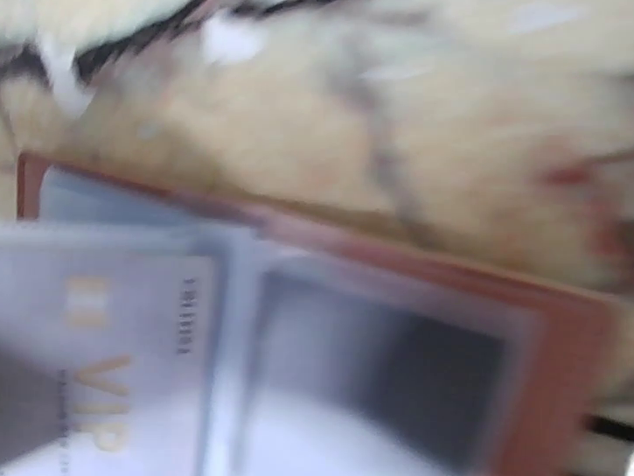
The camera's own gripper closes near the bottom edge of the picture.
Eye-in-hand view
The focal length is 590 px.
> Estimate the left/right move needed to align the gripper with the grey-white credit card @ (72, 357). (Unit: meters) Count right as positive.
-0.03
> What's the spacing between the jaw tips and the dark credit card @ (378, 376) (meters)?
0.03
